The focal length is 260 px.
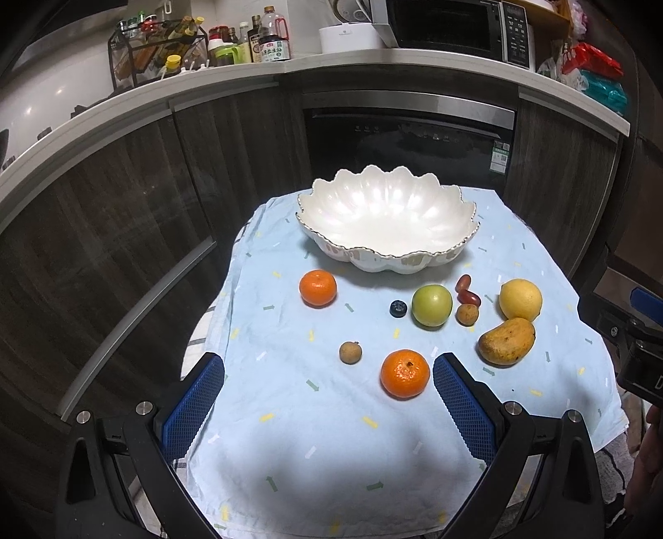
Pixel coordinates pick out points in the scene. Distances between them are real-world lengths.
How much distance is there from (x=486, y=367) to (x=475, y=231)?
17.9 centimetres

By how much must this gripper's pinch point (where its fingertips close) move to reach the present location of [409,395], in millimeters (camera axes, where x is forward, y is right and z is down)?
(74, 73, 66)

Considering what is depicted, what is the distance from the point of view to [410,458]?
0.565 ft

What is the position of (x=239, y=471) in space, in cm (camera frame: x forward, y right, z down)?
(17.2, -7.9, 16.9)

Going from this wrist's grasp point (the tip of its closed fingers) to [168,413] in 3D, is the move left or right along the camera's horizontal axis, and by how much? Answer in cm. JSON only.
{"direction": "left", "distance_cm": 5.0}

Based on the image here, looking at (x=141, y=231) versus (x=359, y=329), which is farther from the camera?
(x=141, y=231)

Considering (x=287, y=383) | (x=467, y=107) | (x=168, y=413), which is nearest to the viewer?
(x=168, y=413)

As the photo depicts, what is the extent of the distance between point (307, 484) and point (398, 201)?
0.469 meters

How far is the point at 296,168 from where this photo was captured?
776mm

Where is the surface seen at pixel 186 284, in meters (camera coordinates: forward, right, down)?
(0.530, -0.331, 0.005)

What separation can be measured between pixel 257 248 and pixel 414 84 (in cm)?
54.1

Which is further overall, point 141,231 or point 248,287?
point 141,231

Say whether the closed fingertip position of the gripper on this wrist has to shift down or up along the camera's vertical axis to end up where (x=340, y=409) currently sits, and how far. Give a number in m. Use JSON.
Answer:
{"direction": "down", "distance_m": 0.083}

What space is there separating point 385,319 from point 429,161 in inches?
20.09

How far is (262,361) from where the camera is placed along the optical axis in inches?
10.29

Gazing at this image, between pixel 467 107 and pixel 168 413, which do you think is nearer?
pixel 168 413

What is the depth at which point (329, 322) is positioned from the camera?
0.972ft

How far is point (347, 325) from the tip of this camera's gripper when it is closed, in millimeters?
163

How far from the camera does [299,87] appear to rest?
585 mm

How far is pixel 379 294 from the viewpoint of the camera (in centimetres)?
32.3

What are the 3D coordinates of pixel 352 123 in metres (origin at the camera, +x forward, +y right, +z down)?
(0.608, 0.067, -0.442)

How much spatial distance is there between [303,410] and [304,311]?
0.125 metres

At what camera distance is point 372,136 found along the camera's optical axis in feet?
2.005

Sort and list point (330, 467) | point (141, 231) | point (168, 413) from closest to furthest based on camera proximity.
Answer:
1. point (168, 413)
2. point (330, 467)
3. point (141, 231)

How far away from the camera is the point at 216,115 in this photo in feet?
1.462

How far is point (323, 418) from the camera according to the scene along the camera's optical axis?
0.691 feet

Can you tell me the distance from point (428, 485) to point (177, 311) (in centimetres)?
58.0
